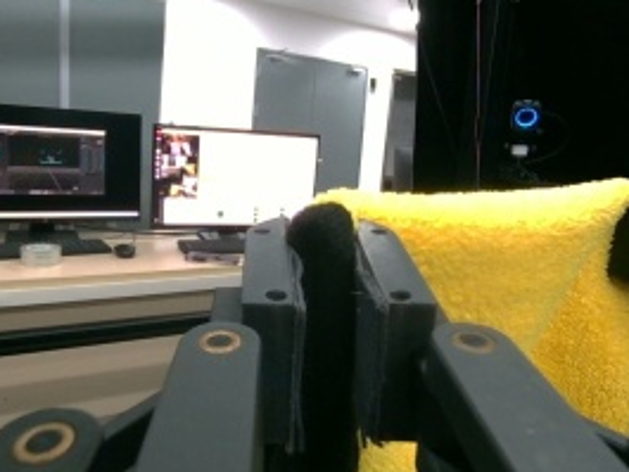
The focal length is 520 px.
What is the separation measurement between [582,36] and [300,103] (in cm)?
423.2

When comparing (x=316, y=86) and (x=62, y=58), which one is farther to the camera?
(x=316, y=86)

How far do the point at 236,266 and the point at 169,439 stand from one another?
146.8 centimetres

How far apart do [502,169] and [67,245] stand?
129.2 cm

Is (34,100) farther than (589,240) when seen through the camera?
Yes

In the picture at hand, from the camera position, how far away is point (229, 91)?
4.883 meters

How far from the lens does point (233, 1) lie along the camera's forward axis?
4.753m

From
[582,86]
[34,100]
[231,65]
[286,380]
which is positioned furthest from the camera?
[231,65]

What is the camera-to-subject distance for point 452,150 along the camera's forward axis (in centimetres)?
147.2

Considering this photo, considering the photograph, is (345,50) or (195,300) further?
(345,50)

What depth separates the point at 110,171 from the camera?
5.336ft

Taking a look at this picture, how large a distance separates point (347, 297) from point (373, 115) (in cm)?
619.4

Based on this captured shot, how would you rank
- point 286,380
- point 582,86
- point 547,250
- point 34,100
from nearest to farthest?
point 286,380, point 547,250, point 582,86, point 34,100

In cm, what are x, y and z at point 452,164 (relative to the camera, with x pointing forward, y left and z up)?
(148.1, -37.9, 19.9)

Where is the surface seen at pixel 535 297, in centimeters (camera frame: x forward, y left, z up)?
(15.8, -6.4, -1.8)

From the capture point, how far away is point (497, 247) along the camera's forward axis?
0.493ft

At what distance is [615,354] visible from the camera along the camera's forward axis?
0.169m

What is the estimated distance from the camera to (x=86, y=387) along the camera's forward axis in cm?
133.9

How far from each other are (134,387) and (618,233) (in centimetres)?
145.9

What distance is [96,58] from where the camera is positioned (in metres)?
1.751

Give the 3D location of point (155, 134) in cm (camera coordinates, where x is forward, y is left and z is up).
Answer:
(166.6, 53.1, 33.9)

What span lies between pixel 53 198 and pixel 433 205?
5.346 ft

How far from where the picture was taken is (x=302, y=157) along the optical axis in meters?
1.912
